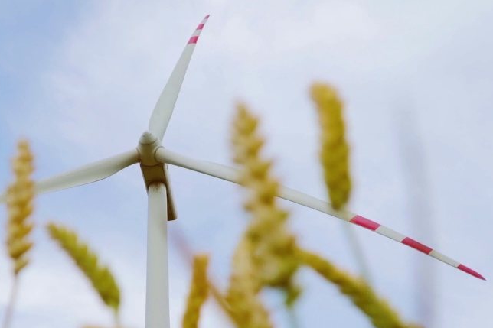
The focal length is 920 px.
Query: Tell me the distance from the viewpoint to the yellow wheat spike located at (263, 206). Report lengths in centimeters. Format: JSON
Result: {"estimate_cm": 42.9}
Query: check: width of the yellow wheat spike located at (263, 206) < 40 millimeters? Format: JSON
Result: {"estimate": true}
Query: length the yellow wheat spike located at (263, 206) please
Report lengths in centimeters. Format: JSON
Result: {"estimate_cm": 9.5}
